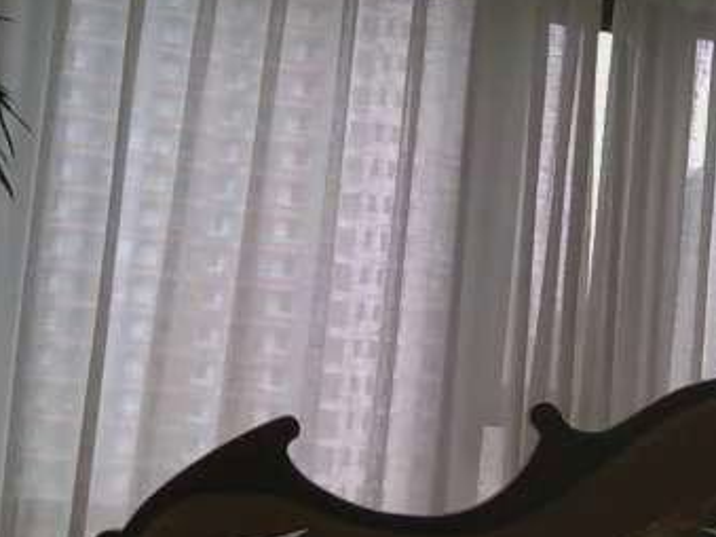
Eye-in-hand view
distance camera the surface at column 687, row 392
1728 millimeters.
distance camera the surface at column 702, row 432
1667 millimeters.
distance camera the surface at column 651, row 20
2458 millimeters.
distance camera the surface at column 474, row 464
2236 millimeters.
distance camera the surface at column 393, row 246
2306 millimeters.
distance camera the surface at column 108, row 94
2327 millimeters.
